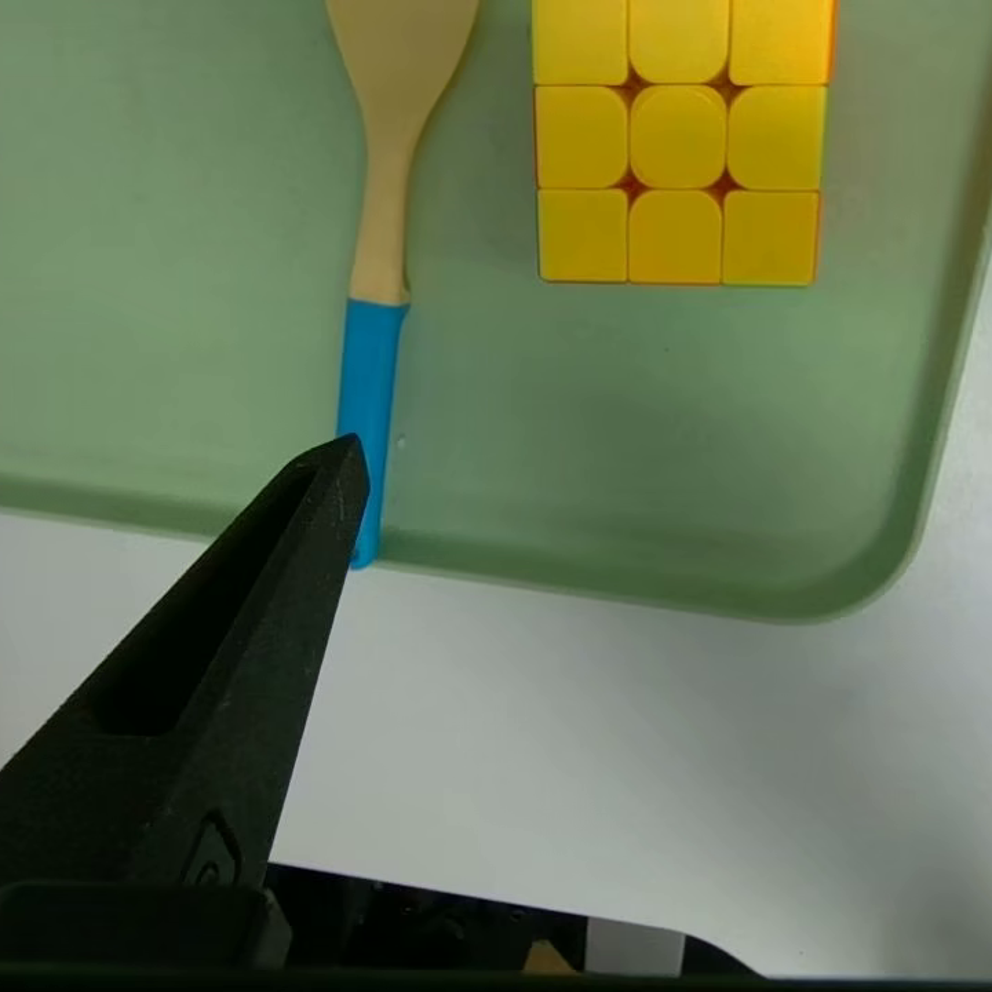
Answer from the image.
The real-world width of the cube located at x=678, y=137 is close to 1.8 cm.
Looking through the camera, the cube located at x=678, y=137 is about 16.9 cm away.
